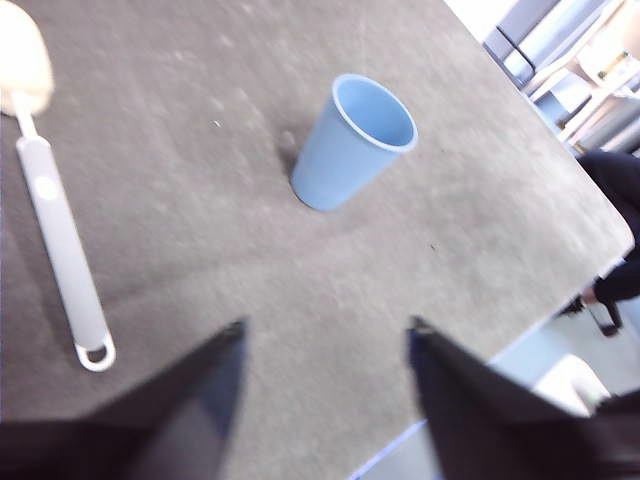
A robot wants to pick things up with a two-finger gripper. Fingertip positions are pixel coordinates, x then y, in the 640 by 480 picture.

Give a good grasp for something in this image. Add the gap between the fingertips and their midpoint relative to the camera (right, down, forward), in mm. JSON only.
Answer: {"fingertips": [[316, 100], [399, 167]], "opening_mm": 90, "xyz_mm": [26, -90, 385]}

